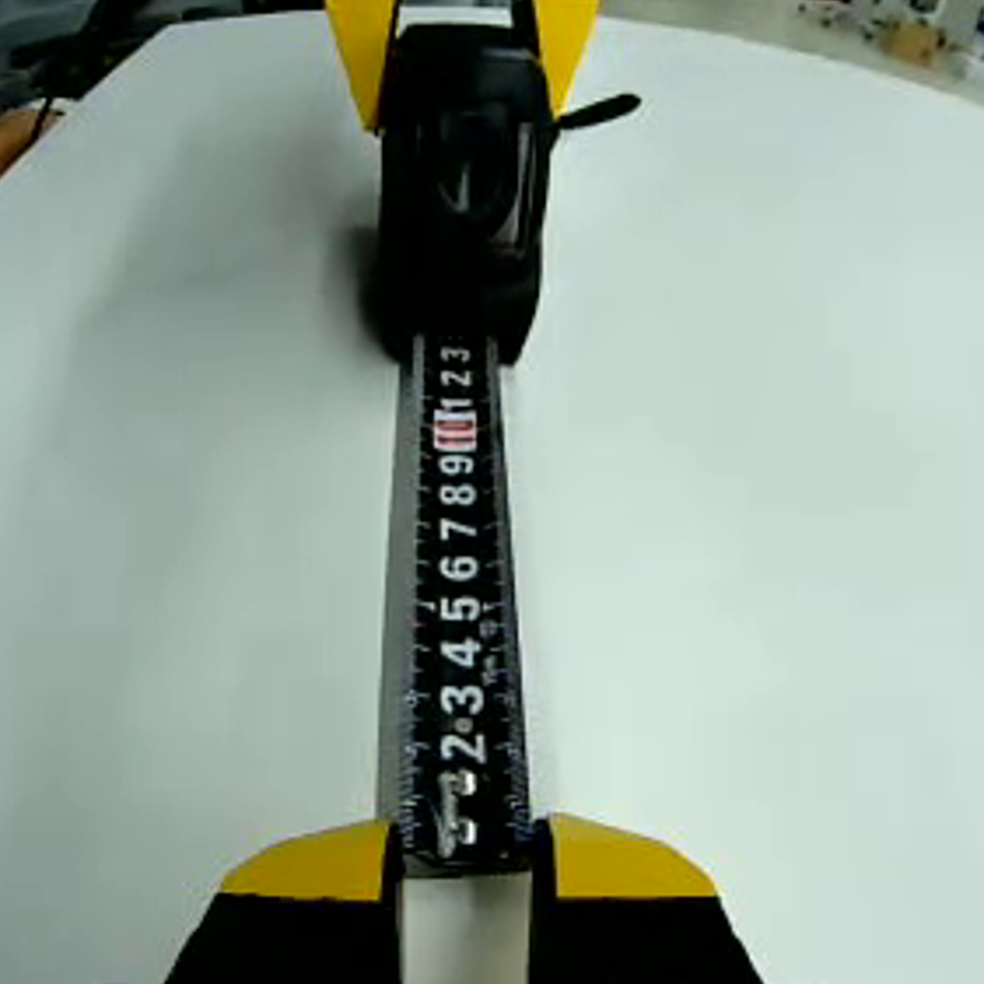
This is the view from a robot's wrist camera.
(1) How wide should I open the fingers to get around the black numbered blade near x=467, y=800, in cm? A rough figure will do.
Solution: ~2 cm
